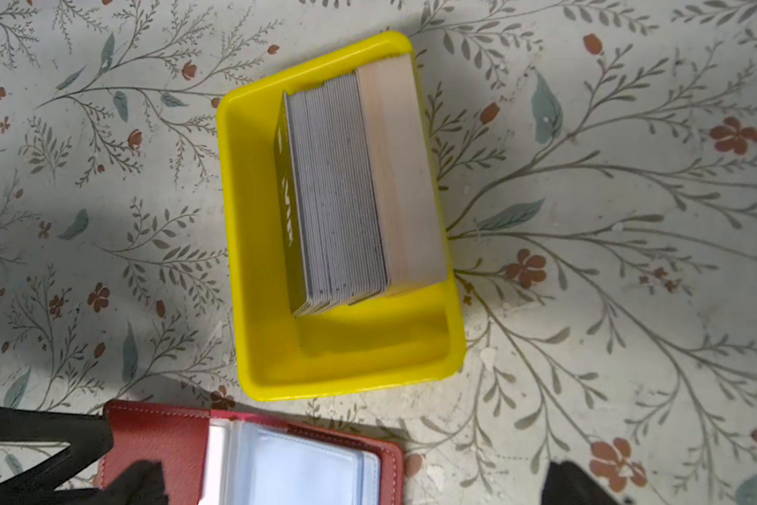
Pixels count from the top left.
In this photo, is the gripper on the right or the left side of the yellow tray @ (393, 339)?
Left
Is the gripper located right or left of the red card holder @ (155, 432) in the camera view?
Right
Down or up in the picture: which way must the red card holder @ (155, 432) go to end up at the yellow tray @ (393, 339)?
Up
